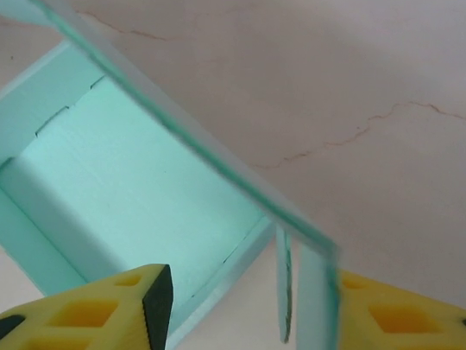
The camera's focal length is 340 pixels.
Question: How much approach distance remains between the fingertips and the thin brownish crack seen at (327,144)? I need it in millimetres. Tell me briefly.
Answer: 132 mm or so.

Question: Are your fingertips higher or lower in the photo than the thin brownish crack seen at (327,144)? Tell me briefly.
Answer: The fingertips are lower in the photo.

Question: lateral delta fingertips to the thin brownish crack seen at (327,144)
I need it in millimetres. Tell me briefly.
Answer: 56 mm right.

